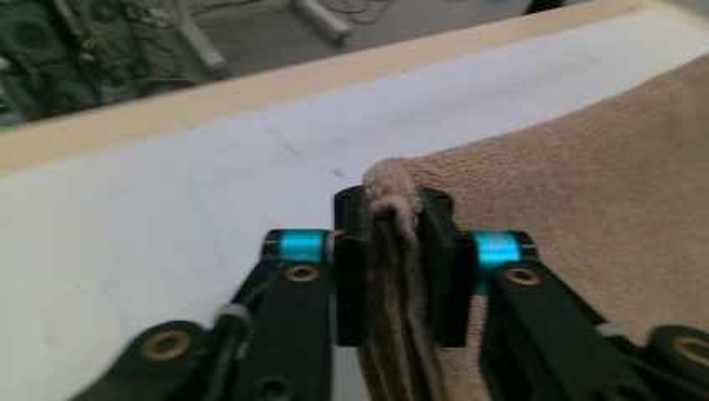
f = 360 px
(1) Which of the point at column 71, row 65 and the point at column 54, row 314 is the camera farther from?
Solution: point at column 71, row 65
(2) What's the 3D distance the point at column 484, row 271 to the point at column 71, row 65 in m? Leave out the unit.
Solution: 1.497
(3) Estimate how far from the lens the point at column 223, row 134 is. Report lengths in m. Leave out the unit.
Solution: 0.273
